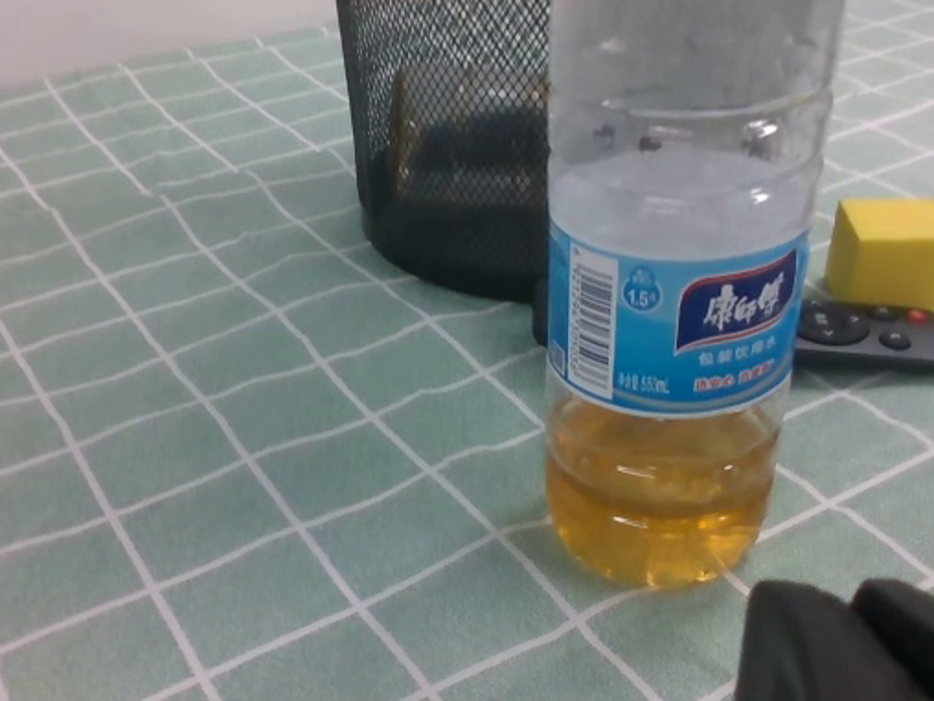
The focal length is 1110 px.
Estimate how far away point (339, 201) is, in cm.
54.6
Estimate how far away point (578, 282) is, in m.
0.271
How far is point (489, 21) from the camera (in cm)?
41.5
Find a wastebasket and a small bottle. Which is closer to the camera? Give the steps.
Wastebasket: pixel (442, 46), depth ≈ 42.9 cm
Small bottle: pixel (692, 81), depth ≈ 23.6 cm
Compare the depths: 23.6 < 42.9
Closer: small bottle
